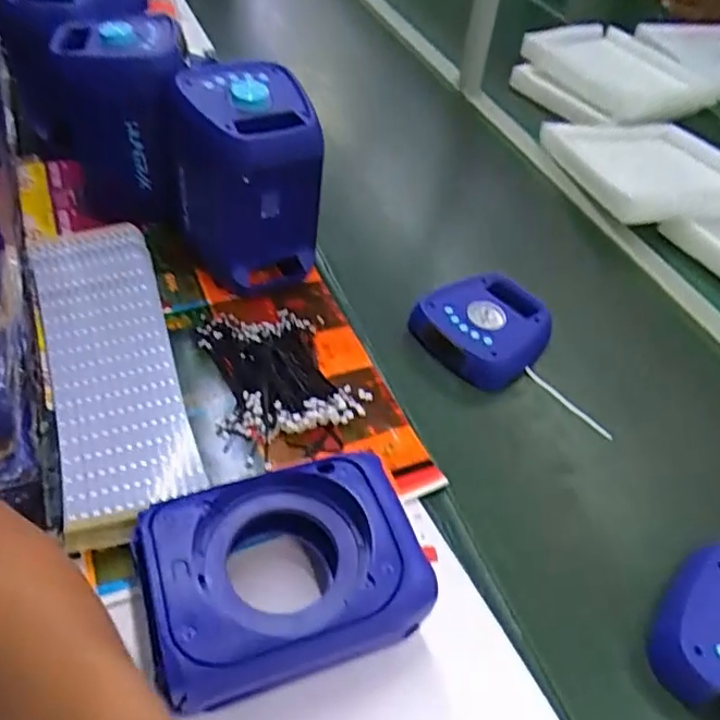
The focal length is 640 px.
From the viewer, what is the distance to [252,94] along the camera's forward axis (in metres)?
0.687

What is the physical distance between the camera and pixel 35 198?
34.82 inches

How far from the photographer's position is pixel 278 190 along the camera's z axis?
2.426 ft

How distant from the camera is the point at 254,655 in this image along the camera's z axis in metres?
0.475

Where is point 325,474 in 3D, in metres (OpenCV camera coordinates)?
(-0.031, 0.101, 0.568)

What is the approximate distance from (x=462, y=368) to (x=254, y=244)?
0.310 meters

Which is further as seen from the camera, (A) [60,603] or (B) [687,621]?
(B) [687,621]

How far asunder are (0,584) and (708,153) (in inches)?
42.64

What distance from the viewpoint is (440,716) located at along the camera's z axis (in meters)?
0.580

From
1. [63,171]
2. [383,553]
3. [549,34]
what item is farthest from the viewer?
[549,34]

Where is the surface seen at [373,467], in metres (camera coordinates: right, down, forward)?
(0.012, 0.099, 0.586)

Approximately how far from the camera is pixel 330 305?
0.827 meters

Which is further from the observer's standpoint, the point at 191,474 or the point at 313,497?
the point at 191,474

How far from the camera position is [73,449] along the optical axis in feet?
2.109

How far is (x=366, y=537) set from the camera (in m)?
0.547

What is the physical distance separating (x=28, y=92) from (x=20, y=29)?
8.0 centimetres

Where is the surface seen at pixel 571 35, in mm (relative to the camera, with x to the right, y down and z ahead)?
(380, -583, 1152)

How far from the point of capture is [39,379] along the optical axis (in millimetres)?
709

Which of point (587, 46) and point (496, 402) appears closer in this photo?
point (496, 402)

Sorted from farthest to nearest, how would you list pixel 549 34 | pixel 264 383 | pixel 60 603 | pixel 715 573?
pixel 549 34 > pixel 264 383 > pixel 715 573 > pixel 60 603

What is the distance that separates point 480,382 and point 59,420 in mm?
491

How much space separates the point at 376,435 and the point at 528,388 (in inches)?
8.90

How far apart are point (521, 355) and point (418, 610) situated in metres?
0.375
